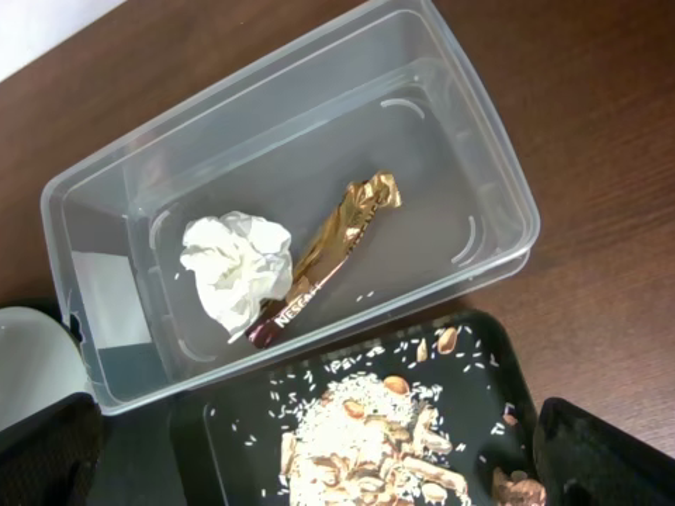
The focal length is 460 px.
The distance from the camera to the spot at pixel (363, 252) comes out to 14.8 in.
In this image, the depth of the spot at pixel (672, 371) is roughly 12.5 in.
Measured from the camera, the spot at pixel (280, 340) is 15.0 in away.
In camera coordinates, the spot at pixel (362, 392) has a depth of 14.3 in.
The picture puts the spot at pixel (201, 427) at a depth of 15.4 in.
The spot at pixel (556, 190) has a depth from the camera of 13.8 in.
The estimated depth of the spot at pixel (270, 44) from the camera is 16.8 in.
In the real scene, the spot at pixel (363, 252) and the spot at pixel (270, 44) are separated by 8.7 in, point to point.
